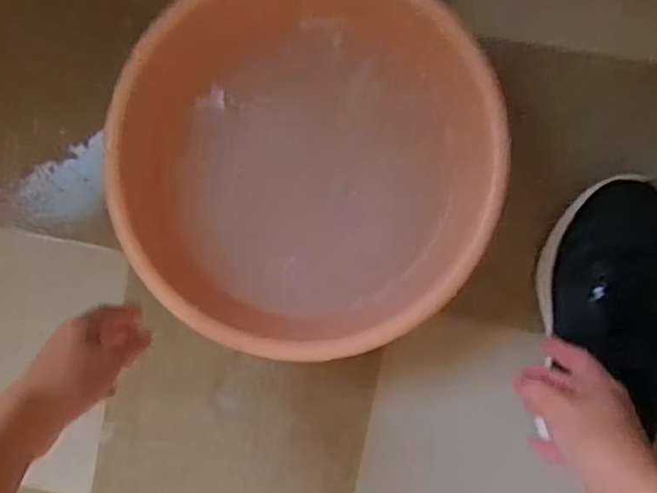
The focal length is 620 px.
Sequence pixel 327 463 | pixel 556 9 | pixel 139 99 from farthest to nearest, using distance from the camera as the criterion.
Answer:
pixel 556 9 > pixel 327 463 > pixel 139 99

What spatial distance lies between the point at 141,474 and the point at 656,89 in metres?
0.72

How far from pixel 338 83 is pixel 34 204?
377mm

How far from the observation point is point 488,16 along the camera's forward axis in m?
0.89

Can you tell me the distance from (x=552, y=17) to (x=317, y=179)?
42.0cm

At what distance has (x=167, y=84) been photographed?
596 millimetres

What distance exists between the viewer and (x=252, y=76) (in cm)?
61.8

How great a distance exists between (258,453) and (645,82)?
0.60 metres

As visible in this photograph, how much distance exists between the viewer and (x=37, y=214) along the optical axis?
701mm

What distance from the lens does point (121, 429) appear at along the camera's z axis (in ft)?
2.26

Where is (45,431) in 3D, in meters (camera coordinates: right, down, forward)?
(-0.163, 0.107, 0.342)

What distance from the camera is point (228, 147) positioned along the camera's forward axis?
632 millimetres

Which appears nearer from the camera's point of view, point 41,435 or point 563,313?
point 41,435

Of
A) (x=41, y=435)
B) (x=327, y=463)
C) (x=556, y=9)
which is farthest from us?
(x=556, y=9)

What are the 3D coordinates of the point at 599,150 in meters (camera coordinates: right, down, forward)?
(0.319, -0.113, 0.771)

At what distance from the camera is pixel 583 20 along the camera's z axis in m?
0.82

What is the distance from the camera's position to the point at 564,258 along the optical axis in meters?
0.65

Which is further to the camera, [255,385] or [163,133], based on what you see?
[255,385]

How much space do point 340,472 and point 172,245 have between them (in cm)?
31.5

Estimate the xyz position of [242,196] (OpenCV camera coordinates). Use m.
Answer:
(-0.090, -0.052, 0.643)

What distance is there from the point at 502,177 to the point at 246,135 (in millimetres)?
253

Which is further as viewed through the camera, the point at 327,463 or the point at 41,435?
the point at 327,463

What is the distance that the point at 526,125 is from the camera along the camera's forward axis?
819mm
